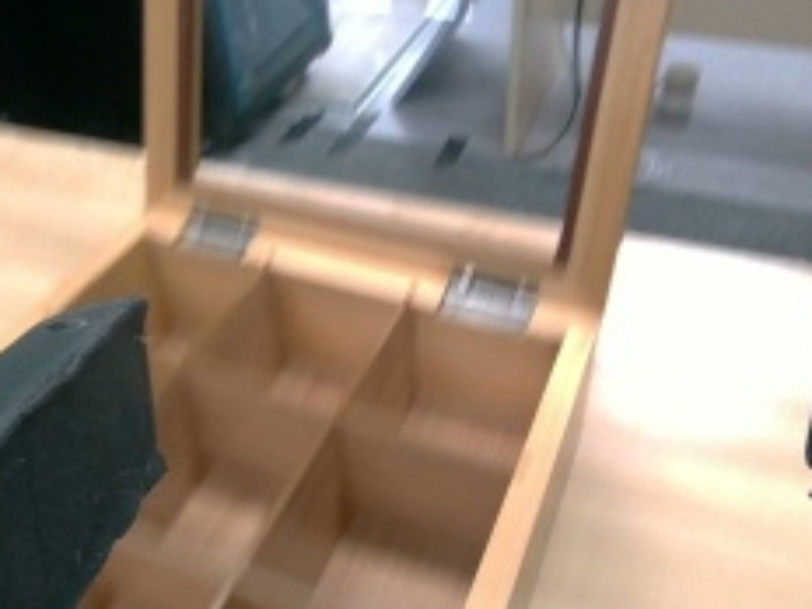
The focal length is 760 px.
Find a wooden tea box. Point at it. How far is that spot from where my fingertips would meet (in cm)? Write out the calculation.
Where the fingertips would meet: pixel (478, 327), depth ≈ 11.2 cm
Wooden tea box: pixel (386, 449), depth ≈ 29.5 cm
Ahead = object depth − fingertip depth = 29.5 − 11.2 = 18.3 cm
Right of the fingertips ≈ -2.1 cm
Down from the fingertips ≈ 5.8 cm
Straight-line distance = √(ahead² + right² + down²) = √(18.3² + (-2.1)² + 5.8²) = 19.3 cm
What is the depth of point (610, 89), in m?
0.29
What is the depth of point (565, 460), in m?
0.30
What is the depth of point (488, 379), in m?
0.34
